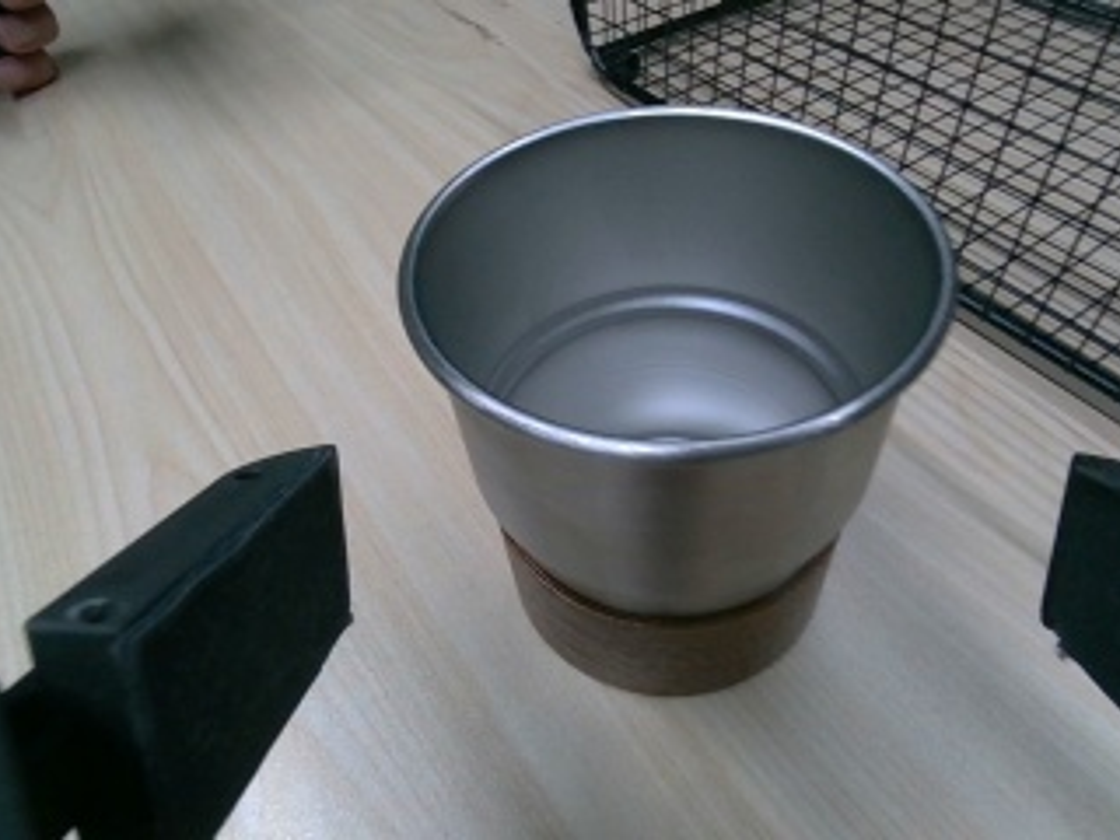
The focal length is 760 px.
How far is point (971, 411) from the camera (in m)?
0.197
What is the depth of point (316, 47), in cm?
35.3
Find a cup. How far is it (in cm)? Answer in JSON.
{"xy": [677, 267], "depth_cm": 15.8}
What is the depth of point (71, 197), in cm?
27.6
